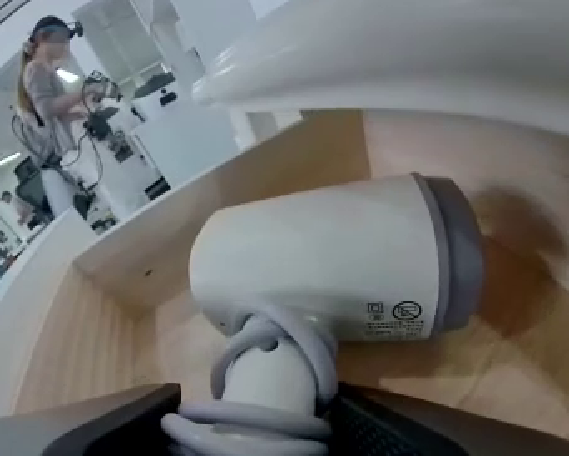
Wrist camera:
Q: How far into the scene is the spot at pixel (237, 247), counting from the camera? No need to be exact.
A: 0.10 meters
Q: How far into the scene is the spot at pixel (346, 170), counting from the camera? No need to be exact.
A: 0.21 meters
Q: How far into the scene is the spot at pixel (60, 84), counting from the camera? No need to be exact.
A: 0.90 meters
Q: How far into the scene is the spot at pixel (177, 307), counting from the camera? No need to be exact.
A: 0.18 meters
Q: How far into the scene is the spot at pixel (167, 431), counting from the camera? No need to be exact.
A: 0.05 meters
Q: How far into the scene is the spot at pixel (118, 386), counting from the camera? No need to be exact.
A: 0.12 meters
